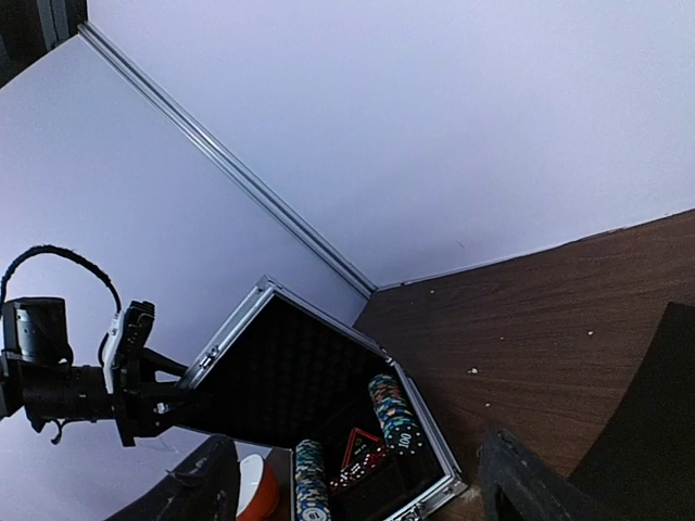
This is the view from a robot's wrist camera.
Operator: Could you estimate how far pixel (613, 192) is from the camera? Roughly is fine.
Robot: 326 mm
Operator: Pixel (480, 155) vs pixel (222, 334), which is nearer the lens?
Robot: pixel (222, 334)
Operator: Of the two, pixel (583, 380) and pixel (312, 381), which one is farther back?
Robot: pixel (312, 381)
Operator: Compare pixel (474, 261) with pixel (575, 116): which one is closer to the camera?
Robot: pixel (575, 116)
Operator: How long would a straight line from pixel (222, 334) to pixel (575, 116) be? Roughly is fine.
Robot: 406 mm
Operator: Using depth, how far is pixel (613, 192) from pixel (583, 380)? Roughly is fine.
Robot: 204 mm
